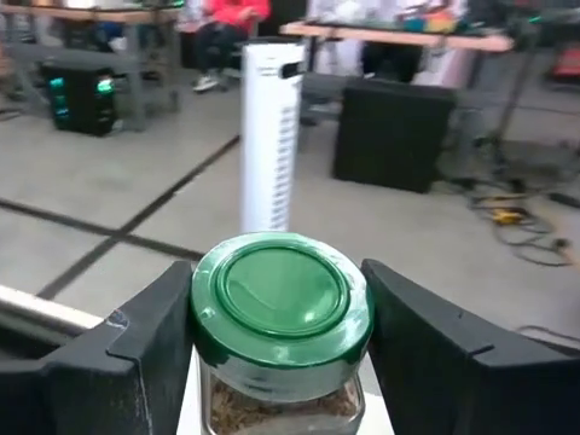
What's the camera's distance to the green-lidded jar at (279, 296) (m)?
The z-distance from the camera to the green-lidded jar at (279, 296) is 0.090 m.
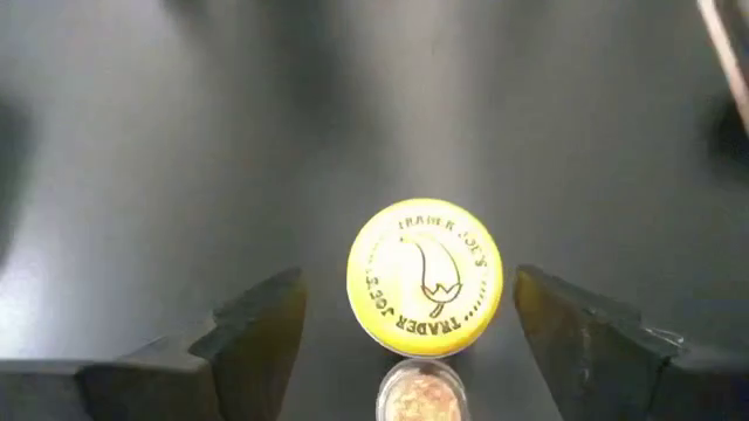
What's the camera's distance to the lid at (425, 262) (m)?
The z-distance from the camera to the lid at (425, 262) is 0.117 m.
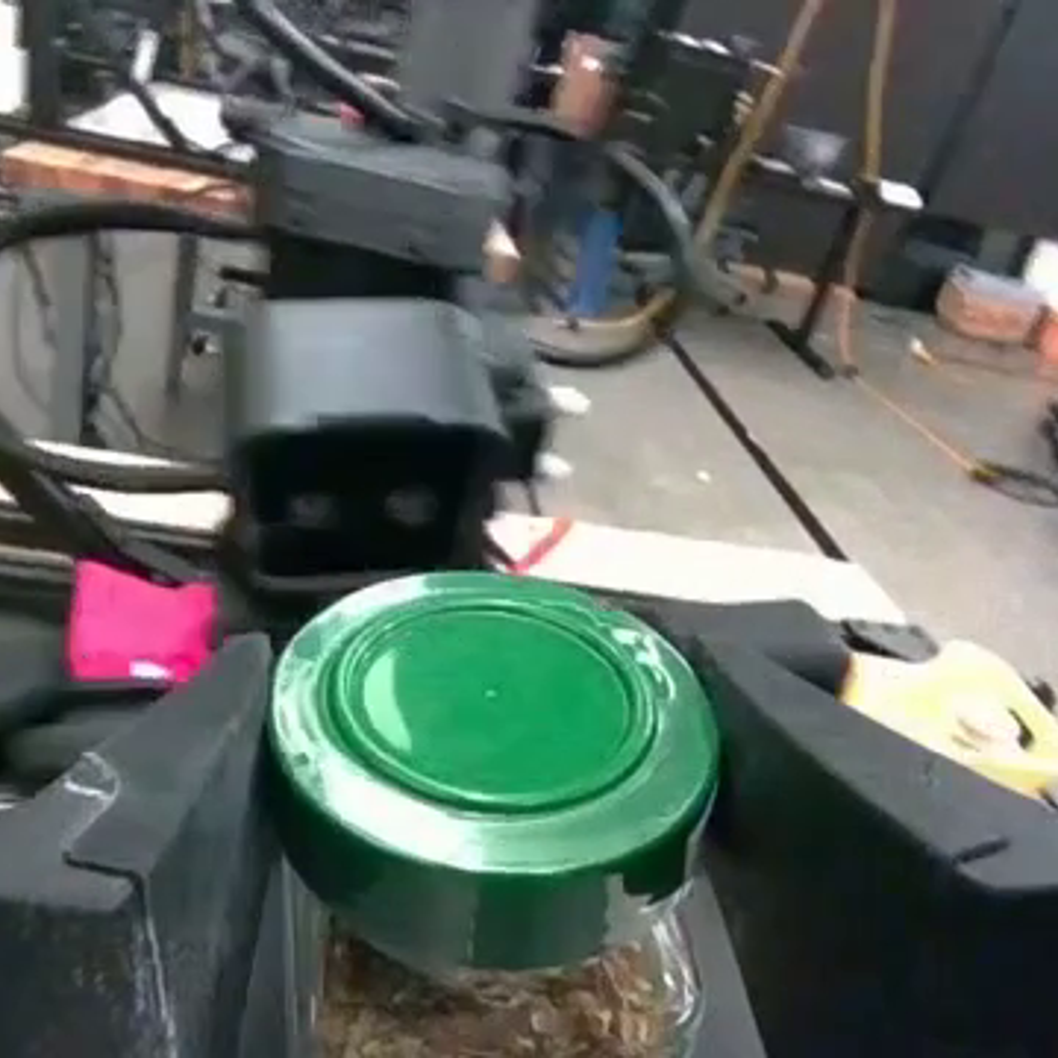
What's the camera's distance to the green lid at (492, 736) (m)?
The z-distance from the camera to the green lid at (492, 736) is 0.086 m.
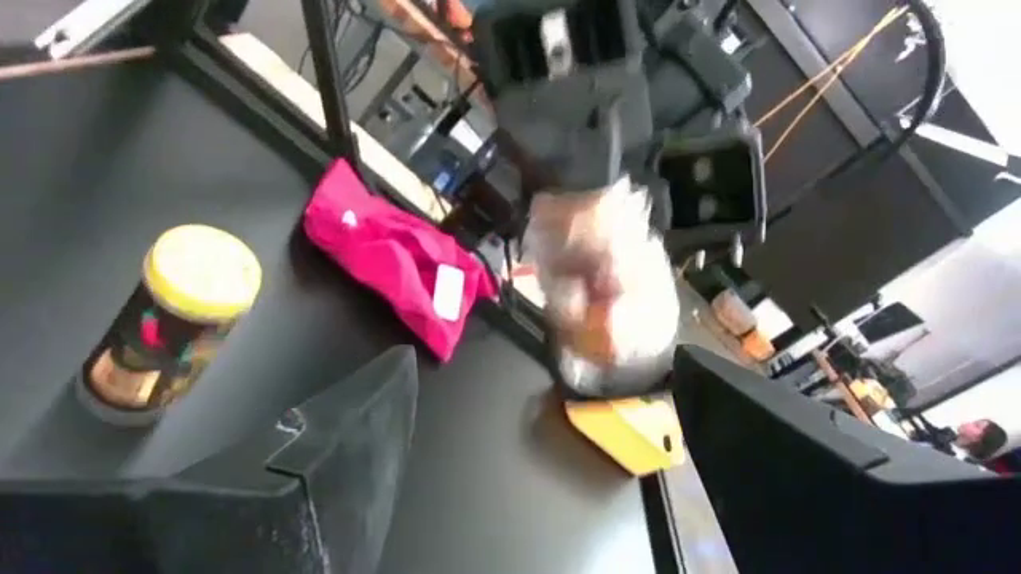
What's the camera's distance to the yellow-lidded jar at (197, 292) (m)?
The z-distance from the camera to the yellow-lidded jar at (197, 292) is 0.237 m.
